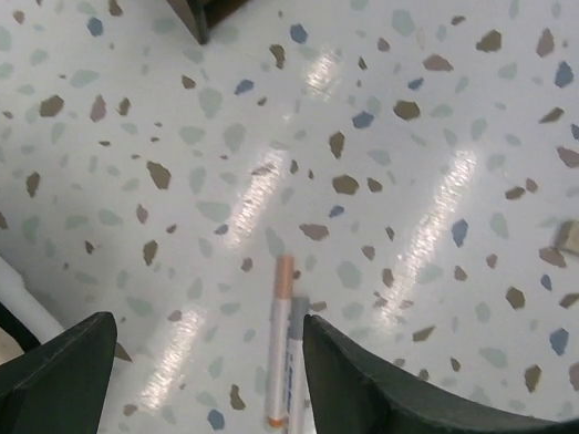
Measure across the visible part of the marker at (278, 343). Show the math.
Real size ~ 12.4 cm
Edge pixels: (274, 426), (284, 256)
Size in pixels = sqrt((284 - 274)**2 + (426 - 256)**2) = 170 px
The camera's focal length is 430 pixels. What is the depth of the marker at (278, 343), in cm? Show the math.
Depth = focal length * real size / size in pixels = 430 * 12.4 / 170 = 31.4 cm
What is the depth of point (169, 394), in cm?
32.3
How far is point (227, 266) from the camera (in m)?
0.32
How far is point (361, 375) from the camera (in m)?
0.09
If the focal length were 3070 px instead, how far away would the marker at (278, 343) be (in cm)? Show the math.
Depth = focal length * real size / size in pixels = 3070 * 12.4 / 170 = 223.9 cm
